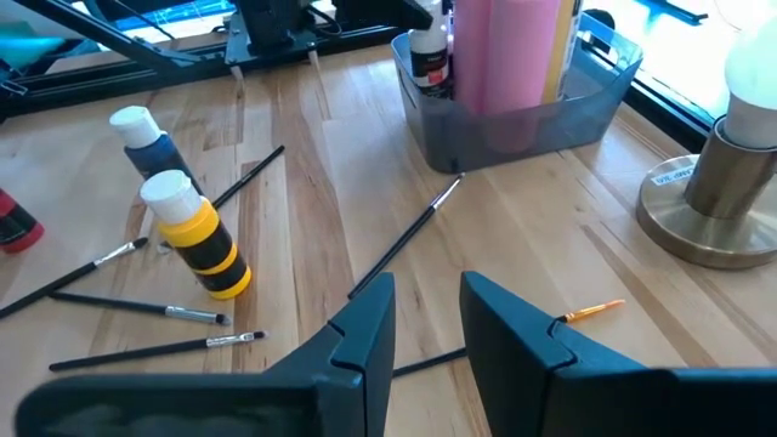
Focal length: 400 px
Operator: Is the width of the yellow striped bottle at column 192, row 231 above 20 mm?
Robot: yes
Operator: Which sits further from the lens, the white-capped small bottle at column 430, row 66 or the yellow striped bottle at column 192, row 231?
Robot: the white-capped small bottle
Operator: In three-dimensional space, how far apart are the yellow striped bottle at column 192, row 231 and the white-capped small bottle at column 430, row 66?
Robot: ~23.0 cm
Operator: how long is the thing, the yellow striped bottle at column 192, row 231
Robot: ~10.1 cm
